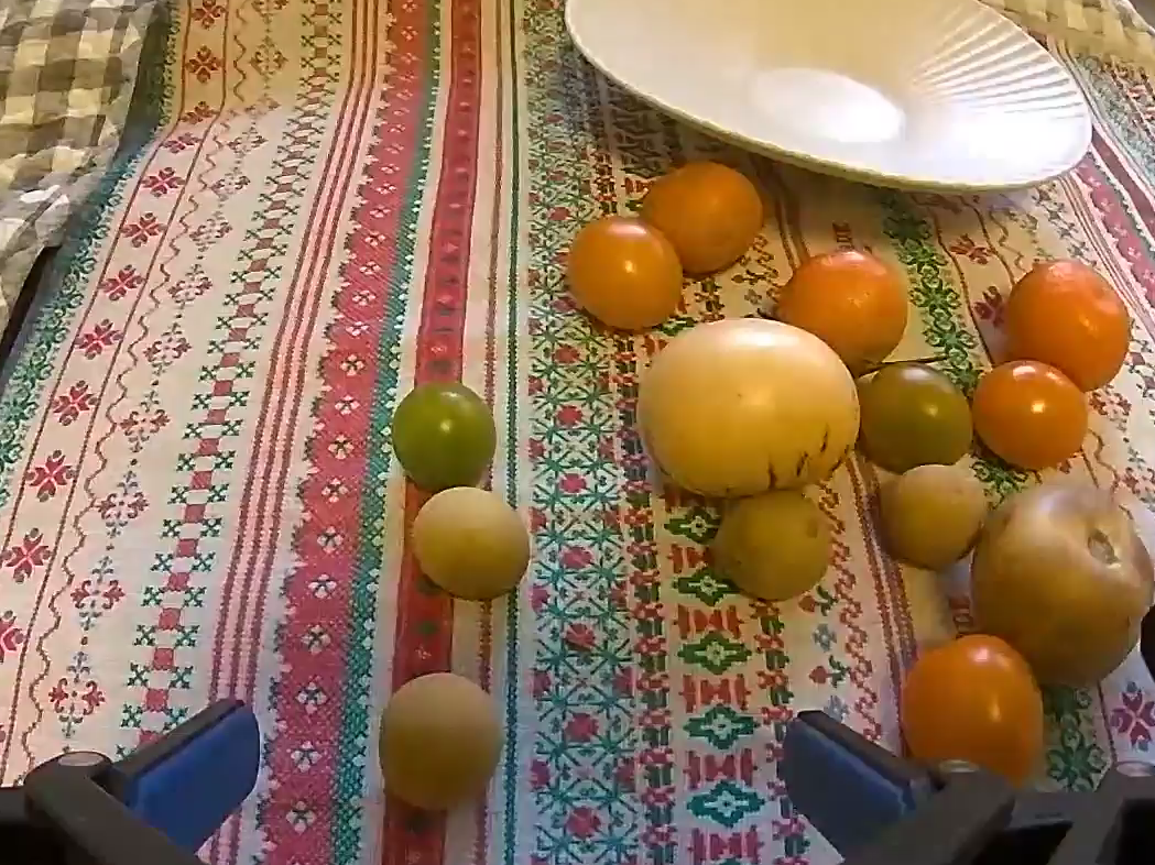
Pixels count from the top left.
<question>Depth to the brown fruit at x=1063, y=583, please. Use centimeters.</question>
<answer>Approx. 15.5 cm</answer>
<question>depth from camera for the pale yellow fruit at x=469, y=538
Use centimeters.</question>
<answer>Approx. 19.1 cm</answer>
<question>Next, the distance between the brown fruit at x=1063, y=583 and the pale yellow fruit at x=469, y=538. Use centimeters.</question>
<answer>Approx. 13.9 cm</answer>
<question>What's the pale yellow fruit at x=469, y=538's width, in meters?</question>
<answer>Approx. 0.028 m</answer>
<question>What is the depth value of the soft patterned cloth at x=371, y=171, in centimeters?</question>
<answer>Approx. 29.6 cm</answer>
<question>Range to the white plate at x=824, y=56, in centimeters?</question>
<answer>Approx. 30.9 cm</answer>
